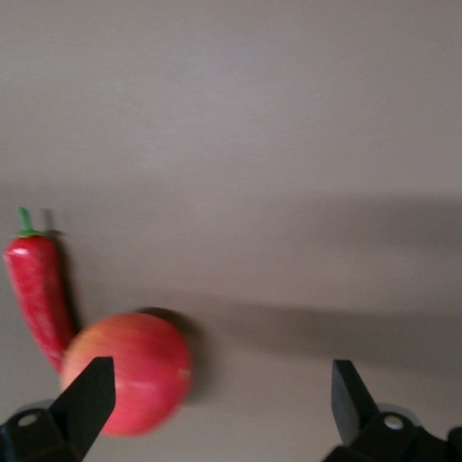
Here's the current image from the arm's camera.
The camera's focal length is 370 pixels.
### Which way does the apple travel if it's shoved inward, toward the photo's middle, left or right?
right

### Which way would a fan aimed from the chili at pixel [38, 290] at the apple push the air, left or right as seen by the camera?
right

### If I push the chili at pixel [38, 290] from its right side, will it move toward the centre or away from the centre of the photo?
away from the centre

